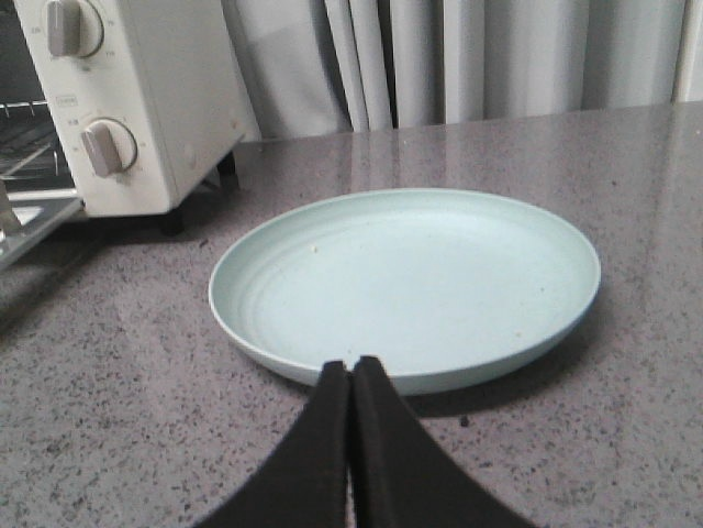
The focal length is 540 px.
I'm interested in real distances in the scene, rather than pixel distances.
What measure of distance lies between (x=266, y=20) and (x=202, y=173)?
28.6 cm

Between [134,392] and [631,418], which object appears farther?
[134,392]

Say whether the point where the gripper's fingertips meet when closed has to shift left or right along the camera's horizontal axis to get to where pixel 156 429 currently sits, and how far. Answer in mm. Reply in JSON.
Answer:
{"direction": "left", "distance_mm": 84}

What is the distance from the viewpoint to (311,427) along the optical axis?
0.277 ft

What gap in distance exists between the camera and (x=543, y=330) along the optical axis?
0.26m

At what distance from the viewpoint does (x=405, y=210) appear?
1.235ft

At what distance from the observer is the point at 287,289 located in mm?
316

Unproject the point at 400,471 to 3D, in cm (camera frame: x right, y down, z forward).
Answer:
(0.6, 2.9, 7.3)

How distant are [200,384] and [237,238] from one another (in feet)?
0.54

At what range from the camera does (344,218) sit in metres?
0.38

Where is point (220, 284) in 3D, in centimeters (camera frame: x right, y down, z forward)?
(-7.3, 1.7, 29.0)

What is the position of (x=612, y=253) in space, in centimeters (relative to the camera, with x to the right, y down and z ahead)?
(15.4, 0.1, 32.5)

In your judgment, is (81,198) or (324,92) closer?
(81,198)

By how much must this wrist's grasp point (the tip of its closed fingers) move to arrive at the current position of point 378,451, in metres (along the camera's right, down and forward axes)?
(0.003, -0.003, -0.040)

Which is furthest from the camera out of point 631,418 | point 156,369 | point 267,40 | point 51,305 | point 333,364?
point 267,40

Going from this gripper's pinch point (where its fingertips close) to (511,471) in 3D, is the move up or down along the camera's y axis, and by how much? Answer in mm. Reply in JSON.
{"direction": "down", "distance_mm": 45}

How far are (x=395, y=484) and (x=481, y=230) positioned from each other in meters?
0.29

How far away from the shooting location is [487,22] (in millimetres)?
617

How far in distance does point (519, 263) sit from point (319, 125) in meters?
0.42

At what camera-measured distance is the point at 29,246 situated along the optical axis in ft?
1.09

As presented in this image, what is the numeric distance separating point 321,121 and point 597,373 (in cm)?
51.2

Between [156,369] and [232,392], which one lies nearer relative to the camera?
[232,392]

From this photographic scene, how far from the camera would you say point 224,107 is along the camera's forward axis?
48.9 centimetres

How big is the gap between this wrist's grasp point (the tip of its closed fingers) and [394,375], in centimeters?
8.6

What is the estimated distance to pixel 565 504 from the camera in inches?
7.01

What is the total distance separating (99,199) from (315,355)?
0.719ft

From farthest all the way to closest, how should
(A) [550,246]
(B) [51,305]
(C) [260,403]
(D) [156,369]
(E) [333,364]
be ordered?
(B) [51,305] > (A) [550,246] > (D) [156,369] > (C) [260,403] > (E) [333,364]
